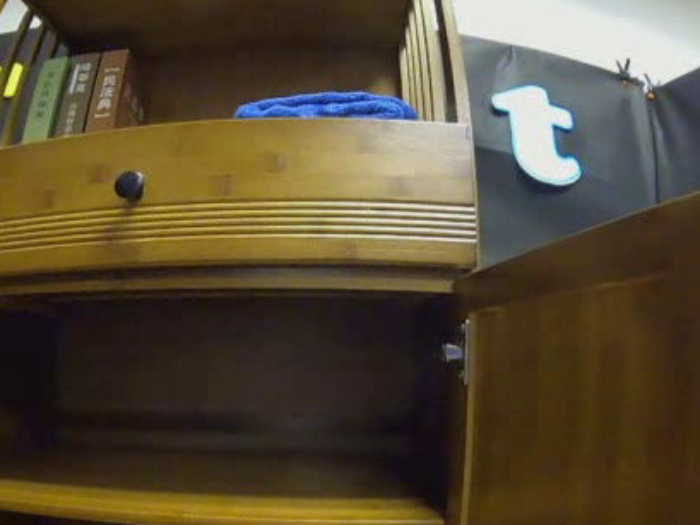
Between point 69,505 and point 14,481, which is further from where the shot was taken?
point 14,481
Compute the depth of point 632,93 in camera coordinates.
roughly 1322mm
What's the distance to point 96,517 from the camera position?
roughly 392mm
Guess how far point 637,462 is from the lens.
roughly 199mm
Identify whichever of point 19,435 and point 404,38 lies farther from the camera.
point 404,38
